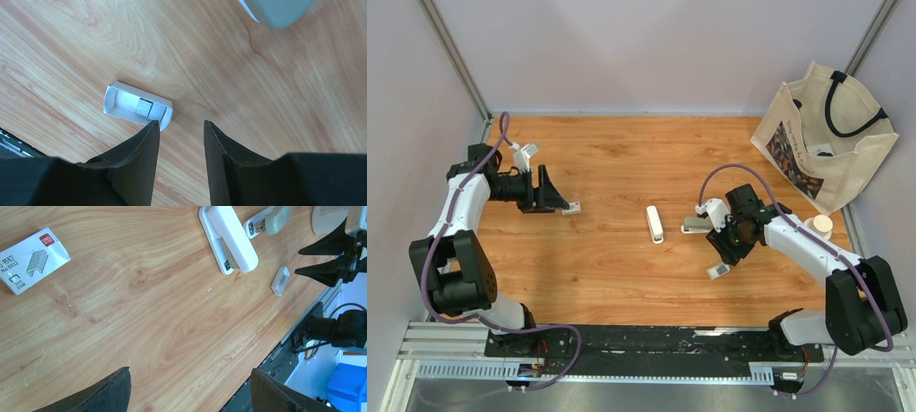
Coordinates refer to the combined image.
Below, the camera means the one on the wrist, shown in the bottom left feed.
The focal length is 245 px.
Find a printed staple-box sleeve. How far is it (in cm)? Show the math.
Pixel: (27, 259)
Endpoints: (0, 279), (59, 240)
Size in the image = √((59 - 0)² + (279 - 240)²) = 71 px
Physical size ≈ 5.4 cm
Distance from the camera = focal length · physical size / size in the image = 245 · 5.4 / 71 = 18.6 cm
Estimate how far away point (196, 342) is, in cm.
37.3
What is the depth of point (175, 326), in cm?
33.7
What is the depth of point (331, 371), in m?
0.913
